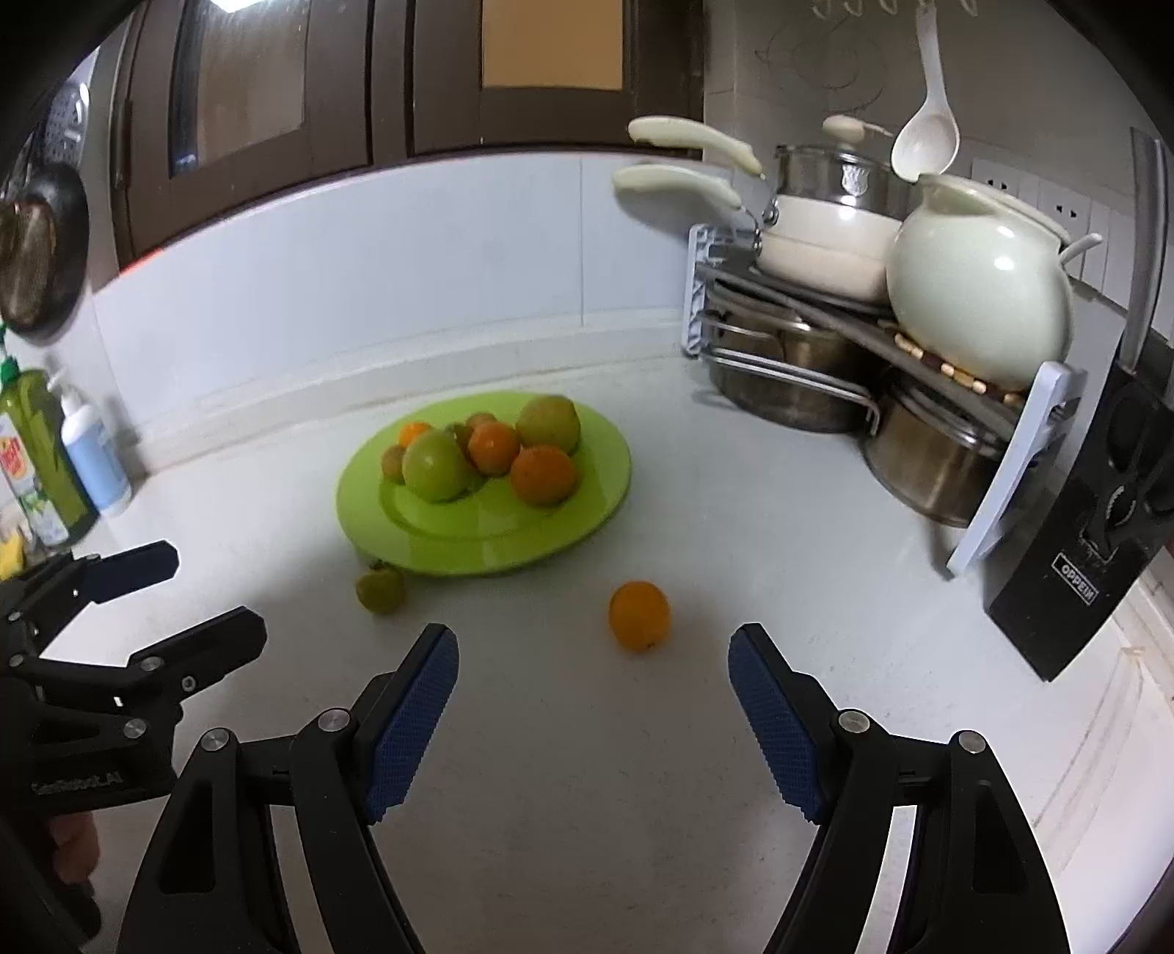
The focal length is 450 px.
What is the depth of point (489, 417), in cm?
36.2
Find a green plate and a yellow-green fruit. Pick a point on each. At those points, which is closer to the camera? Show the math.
Green plate: pixel (486, 531), depth ~ 29.0 cm
Yellow-green fruit: pixel (548, 419), depth ~ 32.5 cm
Depths: 29.0 < 32.5
Closer to the camera: green plate
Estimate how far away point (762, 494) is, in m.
0.33
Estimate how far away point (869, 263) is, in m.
0.29
